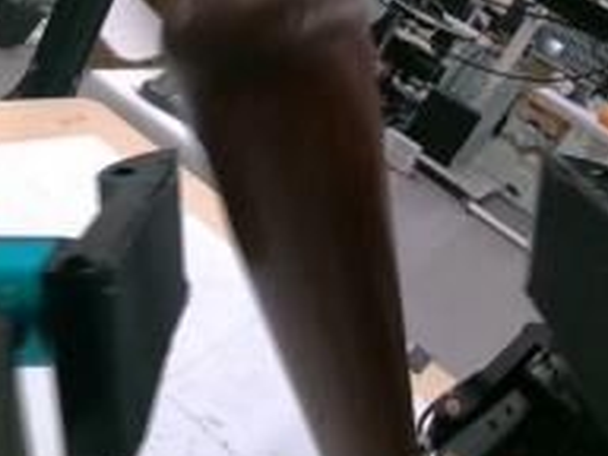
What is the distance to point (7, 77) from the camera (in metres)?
2.117

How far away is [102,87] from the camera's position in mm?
1957

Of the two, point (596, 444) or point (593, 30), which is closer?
point (596, 444)

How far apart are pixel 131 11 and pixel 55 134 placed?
7.081ft

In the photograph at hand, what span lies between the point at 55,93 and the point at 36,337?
1.478m

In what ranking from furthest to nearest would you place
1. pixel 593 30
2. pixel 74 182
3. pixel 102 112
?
pixel 593 30
pixel 102 112
pixel 74 182

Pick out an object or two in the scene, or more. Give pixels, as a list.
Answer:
- brown handle [302, 232]

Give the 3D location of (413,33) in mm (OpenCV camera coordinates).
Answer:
(693, -1241, 4299)

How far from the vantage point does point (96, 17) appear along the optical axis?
54.37 inches

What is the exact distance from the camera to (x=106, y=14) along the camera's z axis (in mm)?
1400

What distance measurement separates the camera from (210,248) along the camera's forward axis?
60.2 cm

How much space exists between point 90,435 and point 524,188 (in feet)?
14.738

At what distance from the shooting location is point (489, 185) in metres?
3.918

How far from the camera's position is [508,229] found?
3.507 metres

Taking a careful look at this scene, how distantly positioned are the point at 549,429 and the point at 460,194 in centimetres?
344.6

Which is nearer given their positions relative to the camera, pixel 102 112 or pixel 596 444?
pixel 596 444

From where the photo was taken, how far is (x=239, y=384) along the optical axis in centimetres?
47.5

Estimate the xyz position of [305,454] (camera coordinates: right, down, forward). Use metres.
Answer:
(0.001, 0.144, 0.452)
